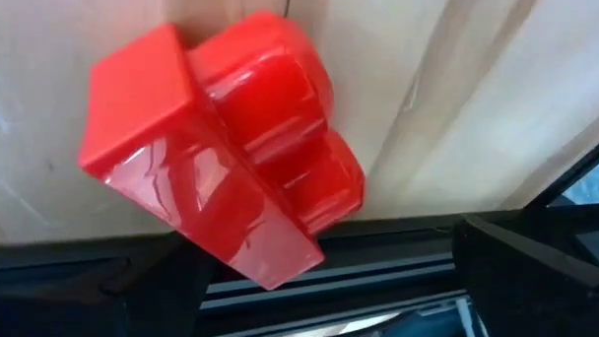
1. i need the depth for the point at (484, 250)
Around 3.3 inches
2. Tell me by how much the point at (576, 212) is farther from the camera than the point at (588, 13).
Around 3.2 inches
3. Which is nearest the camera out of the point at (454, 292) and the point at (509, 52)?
The point at (509, 52)
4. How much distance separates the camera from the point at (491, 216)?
Around 6.7 inches
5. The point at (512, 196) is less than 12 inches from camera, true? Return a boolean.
True
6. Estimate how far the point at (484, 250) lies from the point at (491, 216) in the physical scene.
Around 3.9 inches
